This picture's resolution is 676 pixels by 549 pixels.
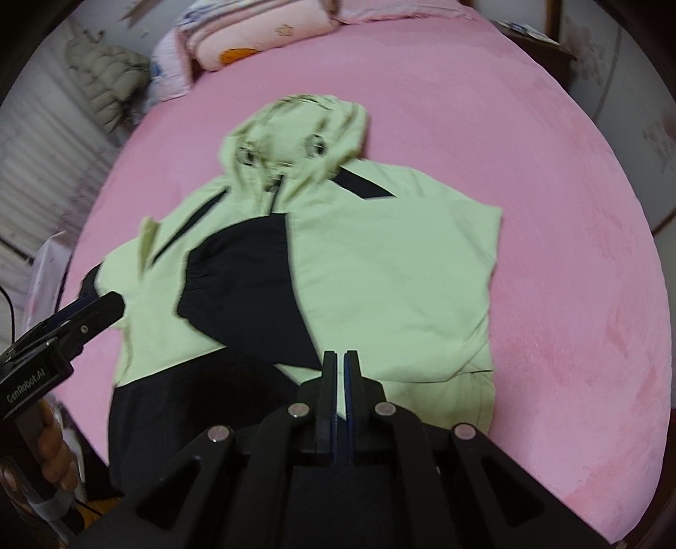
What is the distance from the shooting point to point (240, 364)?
278mm

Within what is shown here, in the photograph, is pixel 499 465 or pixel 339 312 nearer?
pixel 499 465

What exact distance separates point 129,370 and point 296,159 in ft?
1.43

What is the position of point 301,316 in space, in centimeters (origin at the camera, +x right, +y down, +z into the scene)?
(-4.2, 2.8, 28.5)

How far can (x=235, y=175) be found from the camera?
1.167 ft

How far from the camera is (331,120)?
337mm

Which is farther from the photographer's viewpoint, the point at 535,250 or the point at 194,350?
the point at 194,350

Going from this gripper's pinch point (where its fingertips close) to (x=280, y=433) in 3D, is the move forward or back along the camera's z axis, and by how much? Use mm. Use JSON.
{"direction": "back", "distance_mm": 62}

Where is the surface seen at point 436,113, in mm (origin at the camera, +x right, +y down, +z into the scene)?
(170, -312, 353)

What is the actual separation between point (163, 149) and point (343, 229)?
0.72 m

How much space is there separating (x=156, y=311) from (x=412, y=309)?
374 millimetres

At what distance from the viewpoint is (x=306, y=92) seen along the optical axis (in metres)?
0.47

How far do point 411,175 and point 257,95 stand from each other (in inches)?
21.32

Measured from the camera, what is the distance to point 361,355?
25.3cm

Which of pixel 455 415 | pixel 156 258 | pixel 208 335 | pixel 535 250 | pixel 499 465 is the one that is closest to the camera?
pixel 499 465

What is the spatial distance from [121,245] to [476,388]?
2.396ft

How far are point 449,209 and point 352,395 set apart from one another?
273mm

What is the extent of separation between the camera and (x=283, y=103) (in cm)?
40.4

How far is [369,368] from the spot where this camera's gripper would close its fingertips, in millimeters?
126

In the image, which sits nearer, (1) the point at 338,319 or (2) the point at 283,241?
(1) the point at 338,319

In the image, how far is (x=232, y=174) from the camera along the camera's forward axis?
355 mm

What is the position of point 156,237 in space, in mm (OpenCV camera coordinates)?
(-355, -103, 403)

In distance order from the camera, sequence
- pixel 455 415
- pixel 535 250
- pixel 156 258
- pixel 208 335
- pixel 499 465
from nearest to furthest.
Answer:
pixel 499 465 → pixel 455 415 → pixel 535 250 → pixel 208 335 → pixel 156 258

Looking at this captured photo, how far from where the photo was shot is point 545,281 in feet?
0.75

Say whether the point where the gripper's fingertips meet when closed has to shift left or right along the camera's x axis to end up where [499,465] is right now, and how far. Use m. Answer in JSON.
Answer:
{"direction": "right", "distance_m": 0.044}

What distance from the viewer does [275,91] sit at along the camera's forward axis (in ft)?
1.68

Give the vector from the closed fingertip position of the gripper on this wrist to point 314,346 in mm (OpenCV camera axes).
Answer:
(-28, 22, 140)
